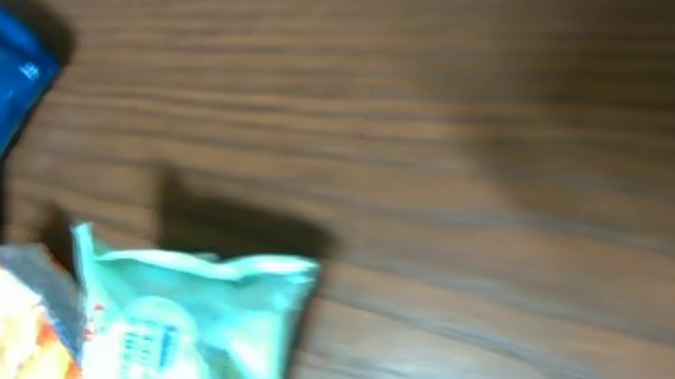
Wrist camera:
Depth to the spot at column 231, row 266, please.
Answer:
That's 18.5 cm.
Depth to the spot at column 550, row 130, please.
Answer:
That's 16.6 cm.
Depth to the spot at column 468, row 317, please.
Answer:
That's 17.4 cm.
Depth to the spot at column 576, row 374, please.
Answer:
That's 16.1 cm.
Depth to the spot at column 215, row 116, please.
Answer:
That's 21.0 cm.
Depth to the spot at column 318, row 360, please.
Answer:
That's 19.3 cm.
